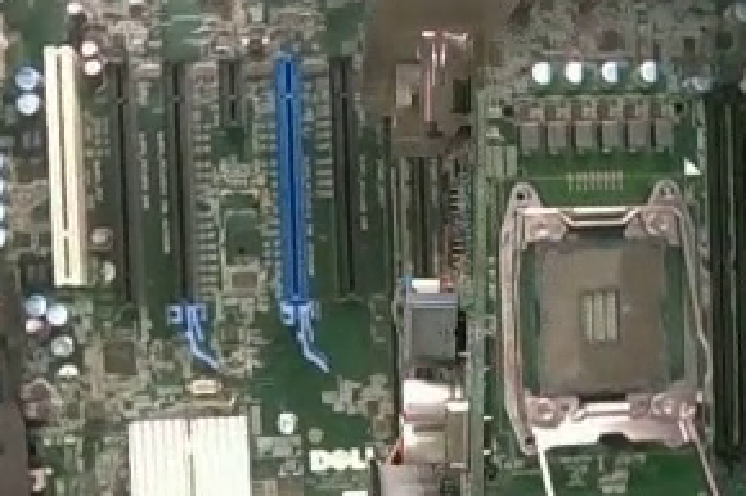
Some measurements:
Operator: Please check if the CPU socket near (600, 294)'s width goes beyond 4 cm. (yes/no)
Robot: Yes.
